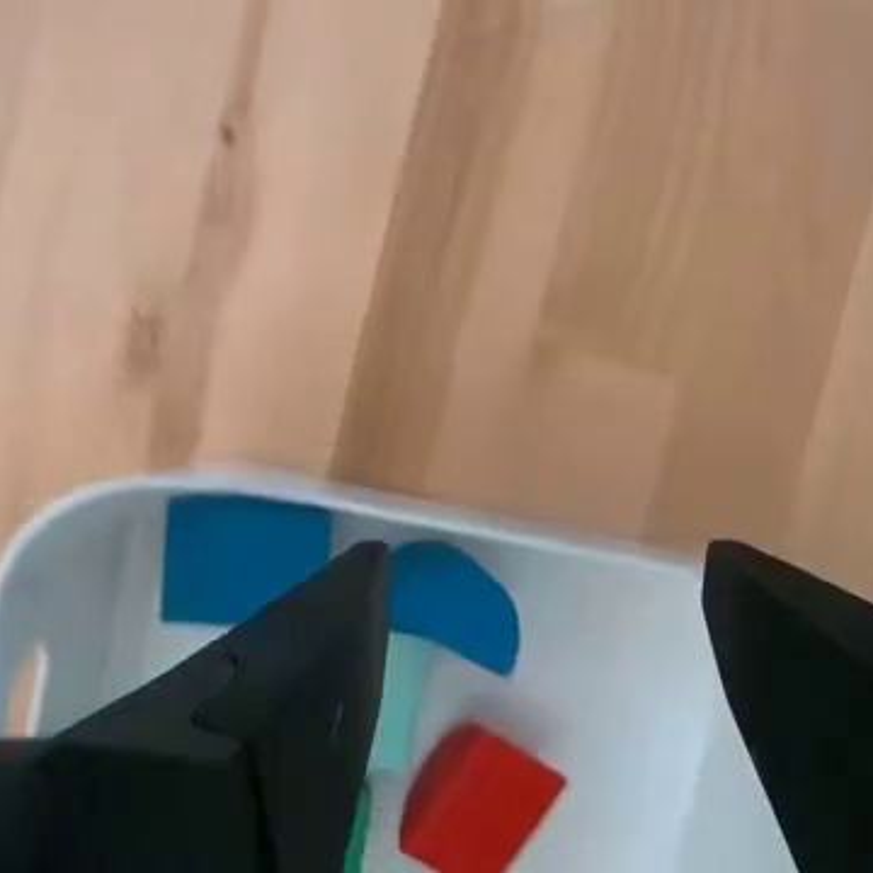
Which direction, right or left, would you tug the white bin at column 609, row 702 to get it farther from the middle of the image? right
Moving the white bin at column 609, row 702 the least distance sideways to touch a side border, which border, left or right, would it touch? right
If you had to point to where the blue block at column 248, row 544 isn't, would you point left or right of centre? right
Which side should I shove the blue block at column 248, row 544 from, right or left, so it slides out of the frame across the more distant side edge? left
